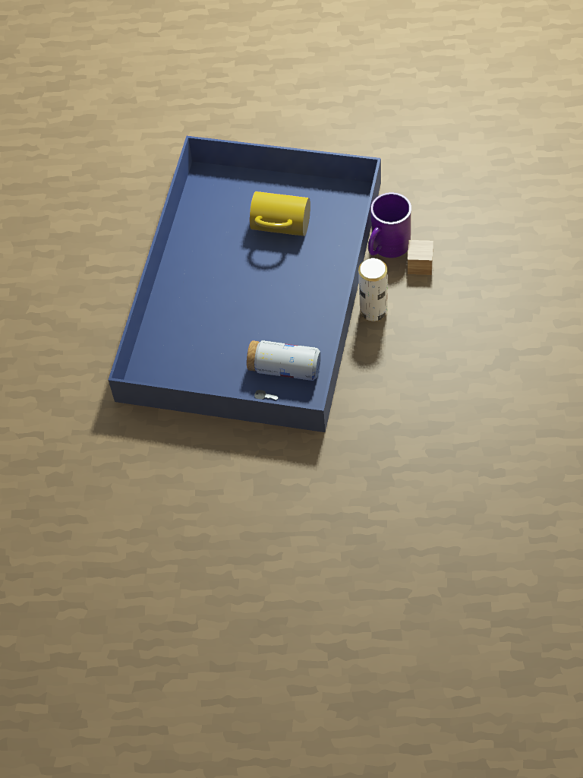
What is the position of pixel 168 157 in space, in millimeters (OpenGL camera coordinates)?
(-255, 480, -3097)

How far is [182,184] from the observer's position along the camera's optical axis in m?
3.030

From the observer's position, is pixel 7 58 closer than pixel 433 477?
No

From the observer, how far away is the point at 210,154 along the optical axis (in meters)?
3.053

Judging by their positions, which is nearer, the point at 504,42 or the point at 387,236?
the point at 387,236

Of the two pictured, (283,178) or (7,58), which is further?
(7,58)

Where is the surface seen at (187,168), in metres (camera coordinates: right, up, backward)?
(-0.214, 0.451, -3.049)

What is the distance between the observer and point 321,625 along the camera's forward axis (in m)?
2.508

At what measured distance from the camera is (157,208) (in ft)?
9.922

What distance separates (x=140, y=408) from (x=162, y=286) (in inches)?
10.97

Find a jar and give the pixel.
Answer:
[284, 359]

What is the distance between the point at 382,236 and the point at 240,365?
37.7cm

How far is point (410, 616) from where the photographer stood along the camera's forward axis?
250.8cm

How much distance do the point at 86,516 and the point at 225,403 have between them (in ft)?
1.050

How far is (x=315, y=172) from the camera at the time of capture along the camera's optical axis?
303.4 cm

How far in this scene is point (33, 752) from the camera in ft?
7.932

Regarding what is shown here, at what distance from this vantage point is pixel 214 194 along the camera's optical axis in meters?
3.032

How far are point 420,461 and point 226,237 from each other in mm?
638
